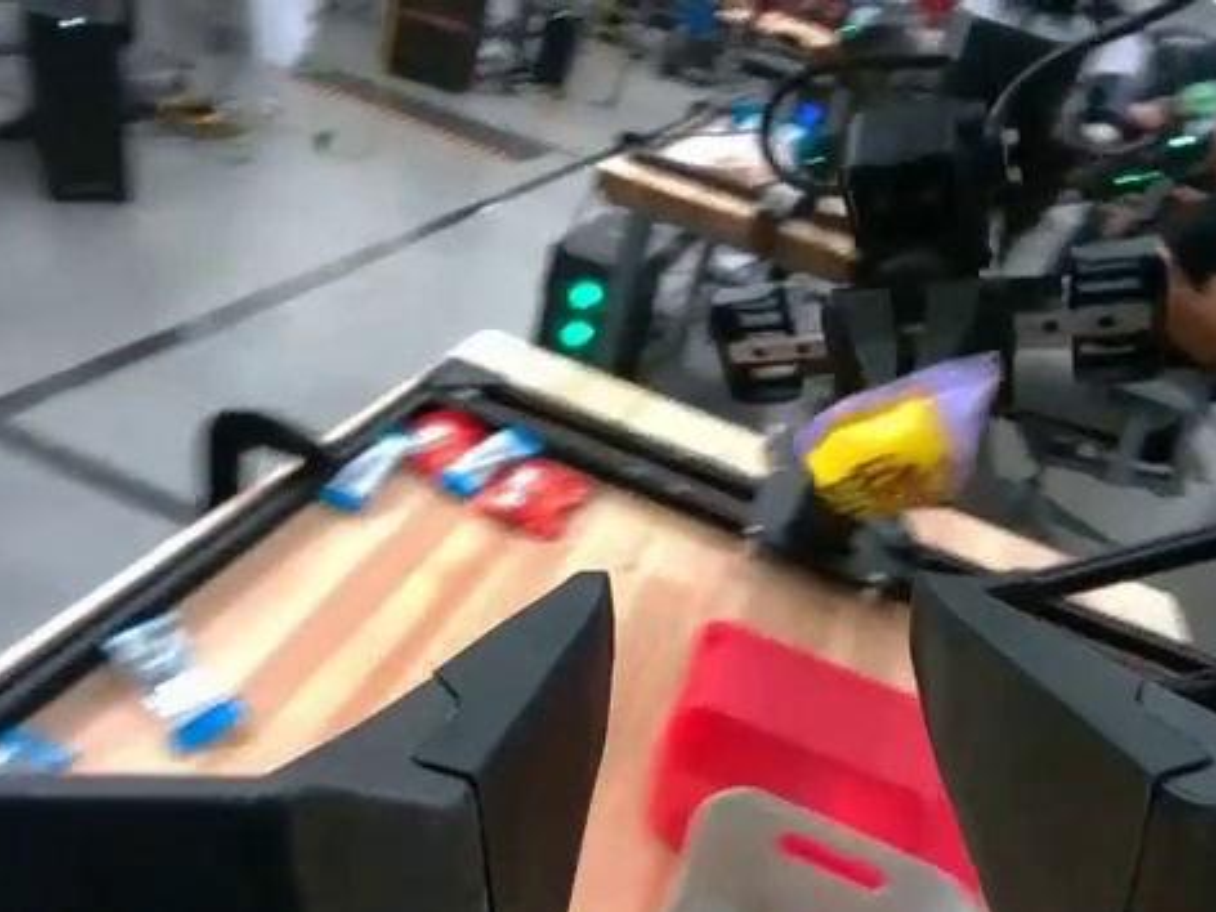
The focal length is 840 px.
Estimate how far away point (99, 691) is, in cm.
44.0
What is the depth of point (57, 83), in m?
2.583
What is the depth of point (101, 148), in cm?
272.5
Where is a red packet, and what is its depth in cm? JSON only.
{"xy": [532, 498], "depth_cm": 67.1}
